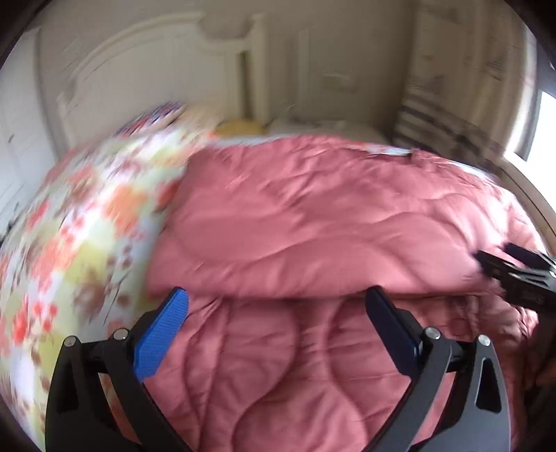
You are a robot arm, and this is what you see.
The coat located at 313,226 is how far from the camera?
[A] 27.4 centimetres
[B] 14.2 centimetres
B
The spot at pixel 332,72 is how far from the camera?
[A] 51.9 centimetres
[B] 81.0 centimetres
B
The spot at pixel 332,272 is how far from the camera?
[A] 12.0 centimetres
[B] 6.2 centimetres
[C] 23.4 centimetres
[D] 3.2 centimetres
A
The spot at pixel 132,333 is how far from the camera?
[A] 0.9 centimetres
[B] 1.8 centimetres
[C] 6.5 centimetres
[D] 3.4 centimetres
C
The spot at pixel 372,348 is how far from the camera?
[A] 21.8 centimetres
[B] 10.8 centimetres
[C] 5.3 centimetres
B
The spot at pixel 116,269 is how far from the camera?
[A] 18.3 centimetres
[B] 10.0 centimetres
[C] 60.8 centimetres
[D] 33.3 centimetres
A
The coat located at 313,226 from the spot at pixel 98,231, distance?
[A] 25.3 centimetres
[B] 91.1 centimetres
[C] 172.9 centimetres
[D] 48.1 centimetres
A
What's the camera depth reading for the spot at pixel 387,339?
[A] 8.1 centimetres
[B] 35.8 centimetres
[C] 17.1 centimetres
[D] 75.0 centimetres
A
